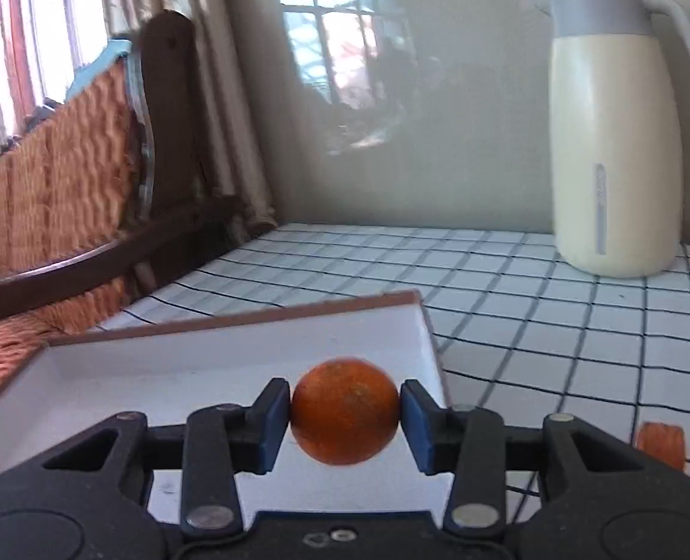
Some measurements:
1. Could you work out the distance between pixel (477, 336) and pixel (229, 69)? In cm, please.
Close to 59.2 centimeters.
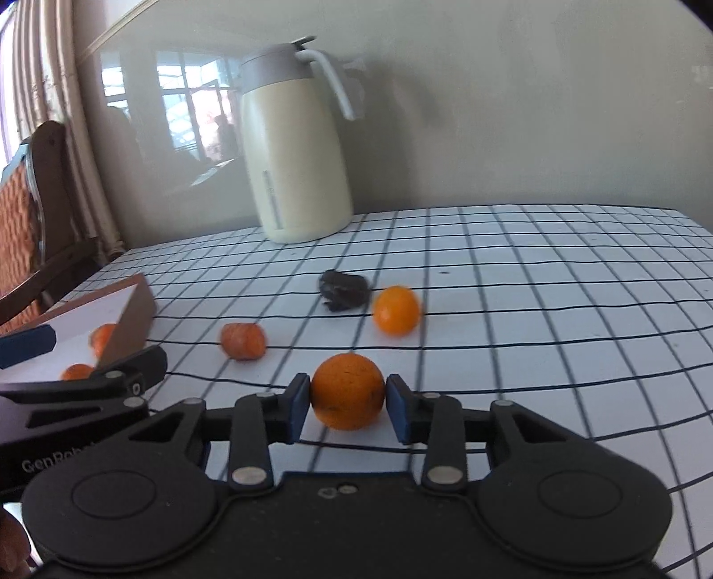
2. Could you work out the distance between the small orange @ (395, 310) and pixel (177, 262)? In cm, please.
Close to 41.4 centimeters.
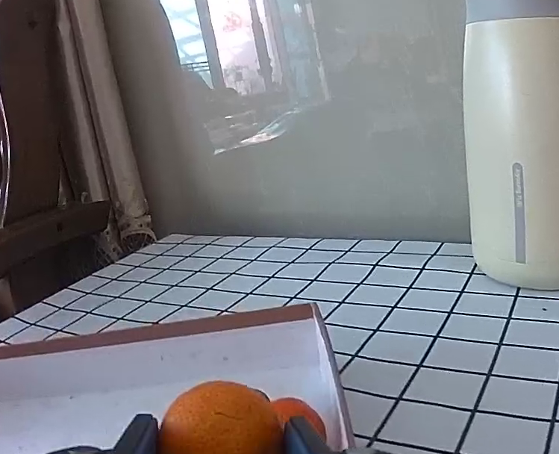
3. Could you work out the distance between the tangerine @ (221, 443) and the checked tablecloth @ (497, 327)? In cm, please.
Close to 31.0 centimeters.
